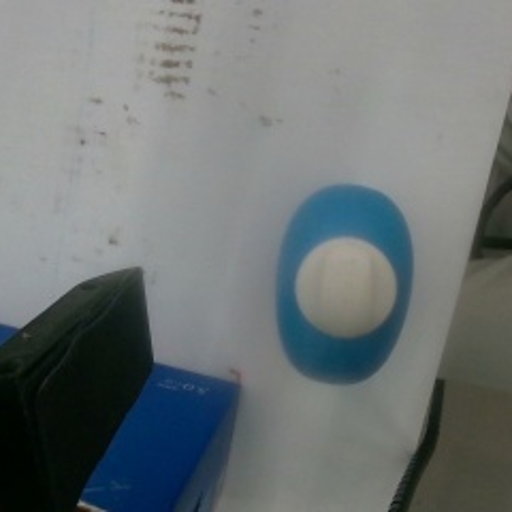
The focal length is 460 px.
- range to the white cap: 6 inches
